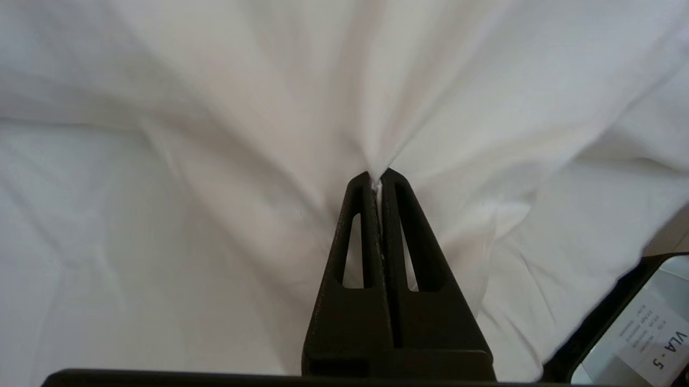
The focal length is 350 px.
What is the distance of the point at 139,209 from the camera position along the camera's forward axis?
235mm

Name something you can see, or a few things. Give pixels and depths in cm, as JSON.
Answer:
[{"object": "white label", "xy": [659, 336], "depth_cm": 46.6}]

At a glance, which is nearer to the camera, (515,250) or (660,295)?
(515,250)

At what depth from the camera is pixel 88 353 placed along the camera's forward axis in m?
0.21

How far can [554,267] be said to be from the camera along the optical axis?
21.6 cm

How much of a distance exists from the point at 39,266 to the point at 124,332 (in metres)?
0.08

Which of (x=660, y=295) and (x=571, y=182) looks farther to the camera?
(x=660, y=295)

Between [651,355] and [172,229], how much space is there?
1.975ft

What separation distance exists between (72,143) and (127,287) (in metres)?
0.12

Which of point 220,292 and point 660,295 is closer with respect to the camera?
point 220,292

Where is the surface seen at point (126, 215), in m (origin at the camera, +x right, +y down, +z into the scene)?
(-0.148, 0.012, 0.235)

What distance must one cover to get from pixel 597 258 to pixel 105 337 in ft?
1.03

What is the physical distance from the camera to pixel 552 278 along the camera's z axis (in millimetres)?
216

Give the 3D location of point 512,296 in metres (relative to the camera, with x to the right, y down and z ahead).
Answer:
(0.102, 0.061, 0.212)

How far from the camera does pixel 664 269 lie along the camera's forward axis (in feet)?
1.58

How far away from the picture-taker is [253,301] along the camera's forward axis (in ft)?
0.69

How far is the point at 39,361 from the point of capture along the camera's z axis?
0.696 feet

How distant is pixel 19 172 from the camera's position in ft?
0.81
